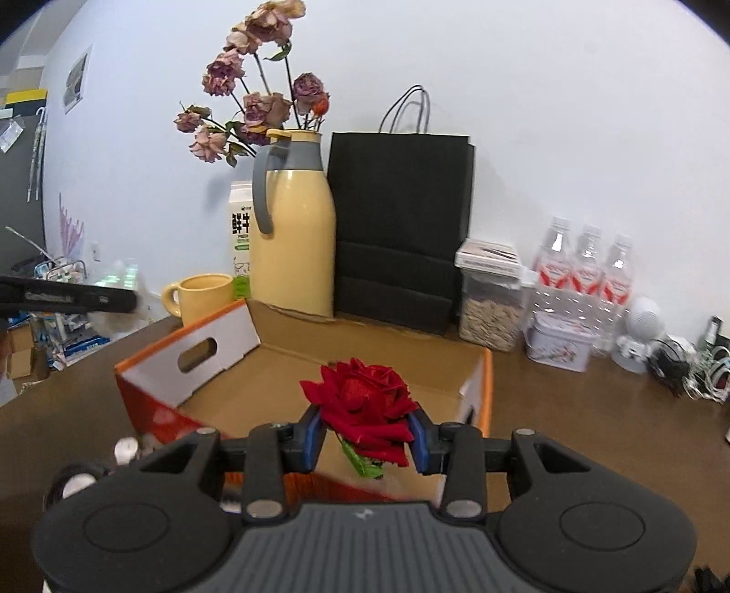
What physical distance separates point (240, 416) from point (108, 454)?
15.3 centimetres

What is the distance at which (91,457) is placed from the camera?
9.35 inches

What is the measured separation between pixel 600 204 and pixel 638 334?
244 millimetres

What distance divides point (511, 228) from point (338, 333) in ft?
1.256

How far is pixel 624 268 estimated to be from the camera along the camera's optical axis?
17.91 inches

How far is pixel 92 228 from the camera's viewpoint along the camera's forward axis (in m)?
1.182

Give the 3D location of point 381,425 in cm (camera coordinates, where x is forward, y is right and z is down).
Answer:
(11.9, 0.6, 3.4)

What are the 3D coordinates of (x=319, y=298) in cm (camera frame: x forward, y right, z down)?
(52.7, -7.1, -4.9)

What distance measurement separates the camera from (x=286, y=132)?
0.412m

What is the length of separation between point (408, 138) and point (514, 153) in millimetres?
201

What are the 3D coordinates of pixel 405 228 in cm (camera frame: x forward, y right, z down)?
(53.3, 6.6, -16.4)

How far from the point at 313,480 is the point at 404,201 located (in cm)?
45.2

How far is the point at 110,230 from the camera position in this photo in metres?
1.106

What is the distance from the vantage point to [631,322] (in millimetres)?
467

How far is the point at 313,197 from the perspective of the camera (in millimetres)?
462

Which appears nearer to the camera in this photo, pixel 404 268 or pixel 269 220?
pixel 269 220

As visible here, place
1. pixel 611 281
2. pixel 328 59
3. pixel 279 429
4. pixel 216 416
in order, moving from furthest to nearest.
pixel 328 59 → pixel 611 281 → pixel 216 416 → pixel 279 429

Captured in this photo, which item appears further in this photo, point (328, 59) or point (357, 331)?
point (328, 59)

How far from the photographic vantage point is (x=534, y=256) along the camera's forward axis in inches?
22.12

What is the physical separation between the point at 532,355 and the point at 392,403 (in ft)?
1.456

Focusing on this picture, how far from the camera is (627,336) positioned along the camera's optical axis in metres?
0.492

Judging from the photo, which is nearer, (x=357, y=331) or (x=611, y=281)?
(x=357, y=331)

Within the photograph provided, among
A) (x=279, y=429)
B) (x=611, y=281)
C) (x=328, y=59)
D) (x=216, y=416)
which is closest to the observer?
(x=279, y=429)
